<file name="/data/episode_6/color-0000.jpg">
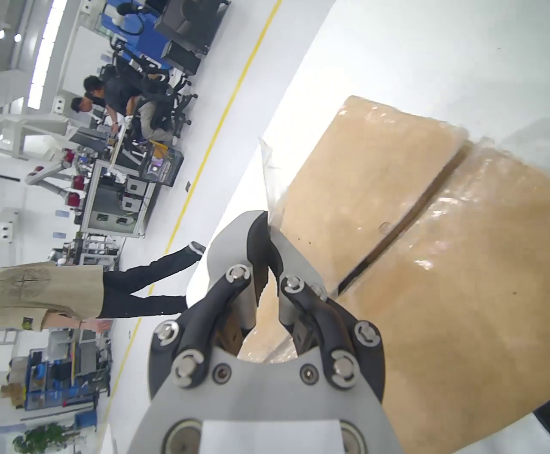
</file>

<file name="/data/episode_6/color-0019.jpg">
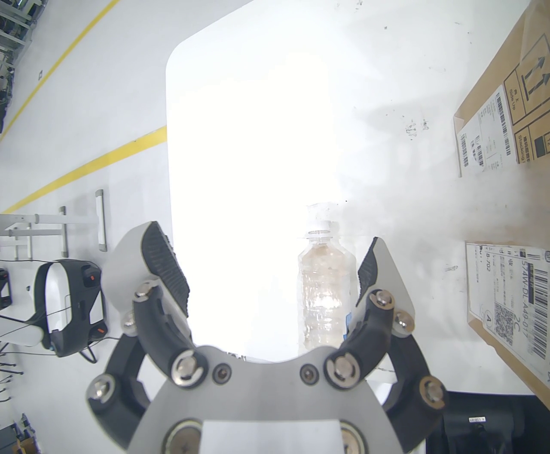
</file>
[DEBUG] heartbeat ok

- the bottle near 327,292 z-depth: 0.280 meters
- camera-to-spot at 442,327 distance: 0.225 meters
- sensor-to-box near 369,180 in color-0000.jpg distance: 0.171 meters
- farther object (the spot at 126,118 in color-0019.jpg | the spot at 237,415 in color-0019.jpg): the spot at 126,118 in color-0019.jpg
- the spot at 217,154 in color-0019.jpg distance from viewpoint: 0.350 meters
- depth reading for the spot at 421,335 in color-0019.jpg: 0.234 meters
